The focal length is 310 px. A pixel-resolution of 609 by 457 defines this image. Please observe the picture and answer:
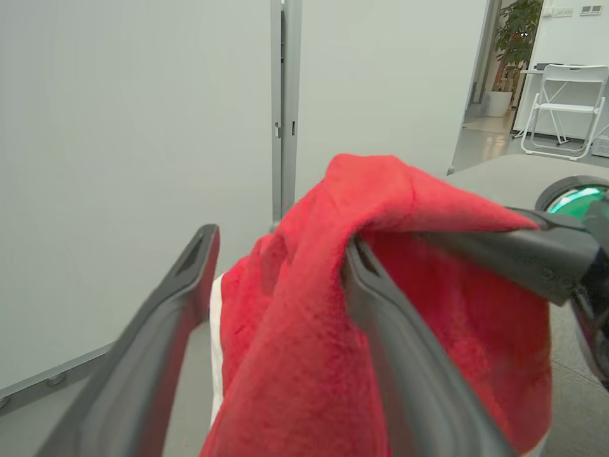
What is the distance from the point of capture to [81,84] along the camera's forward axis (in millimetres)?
432

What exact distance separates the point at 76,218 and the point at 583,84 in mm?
3949

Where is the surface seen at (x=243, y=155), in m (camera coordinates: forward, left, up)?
(0.695, 0.138, 0.168)

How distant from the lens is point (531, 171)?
912mm

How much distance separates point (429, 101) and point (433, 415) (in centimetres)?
128.5

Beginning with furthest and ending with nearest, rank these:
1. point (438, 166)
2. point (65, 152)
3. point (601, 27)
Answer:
1. point (601, 27)
2. point (438, 166)
3. point (65, 152)

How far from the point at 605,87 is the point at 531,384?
3.90 meters

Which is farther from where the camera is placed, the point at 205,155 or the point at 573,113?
the point at 573,113

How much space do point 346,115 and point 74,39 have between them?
0.66 meters

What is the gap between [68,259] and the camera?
50.7 centimetres

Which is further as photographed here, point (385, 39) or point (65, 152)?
point (385, 39)

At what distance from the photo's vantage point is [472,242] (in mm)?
130

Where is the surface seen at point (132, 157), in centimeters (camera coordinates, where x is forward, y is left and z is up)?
(52.6, 30.9, 13.0)

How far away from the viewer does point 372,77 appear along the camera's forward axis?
0.91 m

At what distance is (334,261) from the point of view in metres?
0.10

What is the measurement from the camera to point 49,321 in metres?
0.52

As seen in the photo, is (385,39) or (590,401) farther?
(385,39)

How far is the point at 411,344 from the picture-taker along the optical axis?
0.07 metres

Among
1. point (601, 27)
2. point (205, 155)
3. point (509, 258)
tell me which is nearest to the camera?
point (509, 258)

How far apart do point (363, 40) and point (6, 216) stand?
0.89 m

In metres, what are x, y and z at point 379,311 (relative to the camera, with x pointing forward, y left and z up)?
(0.080, -0.019, -0.020)

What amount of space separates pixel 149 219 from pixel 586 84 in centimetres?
382.1

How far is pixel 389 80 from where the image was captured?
3.170 ft
